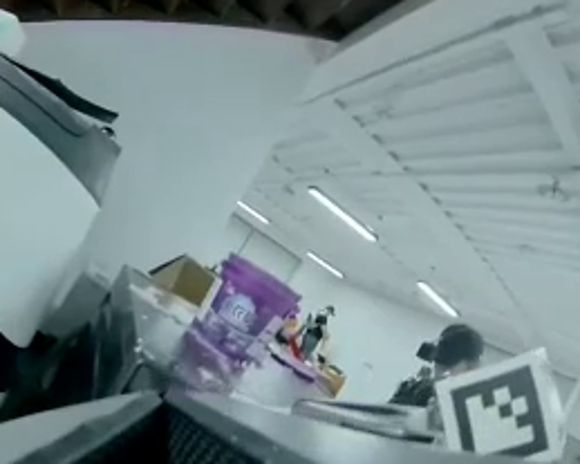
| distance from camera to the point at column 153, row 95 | 5 feet |
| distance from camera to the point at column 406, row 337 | 21 feet |
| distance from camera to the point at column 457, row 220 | 12 feet |
